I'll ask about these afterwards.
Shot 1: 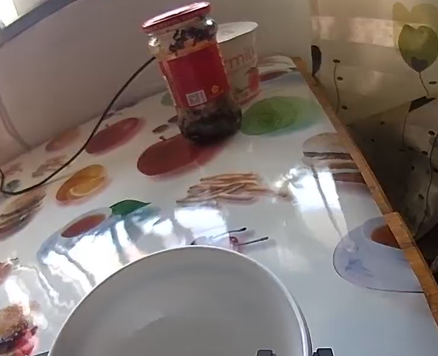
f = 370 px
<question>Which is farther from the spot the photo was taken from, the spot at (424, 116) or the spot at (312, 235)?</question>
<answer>the spot at (424, 116)</answer>
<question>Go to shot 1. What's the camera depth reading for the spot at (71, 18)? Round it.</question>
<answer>~51 cm</answer>
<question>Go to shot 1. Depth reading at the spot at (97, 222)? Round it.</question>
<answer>~33 cm</answer>
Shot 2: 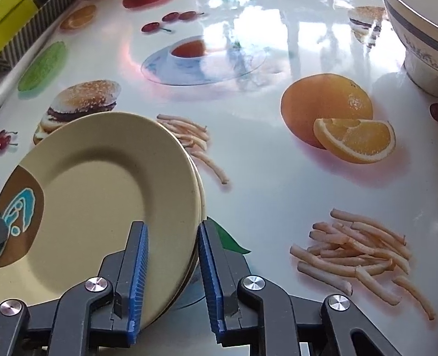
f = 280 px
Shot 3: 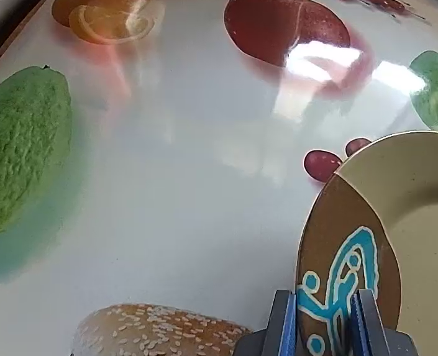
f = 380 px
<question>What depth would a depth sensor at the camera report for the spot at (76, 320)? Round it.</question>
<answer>~13 cm</answer>
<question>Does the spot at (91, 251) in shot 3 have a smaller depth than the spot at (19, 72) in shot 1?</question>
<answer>yes</answer>
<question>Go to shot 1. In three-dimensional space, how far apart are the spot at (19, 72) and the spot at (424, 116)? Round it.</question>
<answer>~61 cm</answer>
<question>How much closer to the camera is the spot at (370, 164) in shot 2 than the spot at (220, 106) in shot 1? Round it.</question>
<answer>20 cm</answer>
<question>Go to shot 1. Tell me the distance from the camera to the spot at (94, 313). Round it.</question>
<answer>~15 cm</answer>
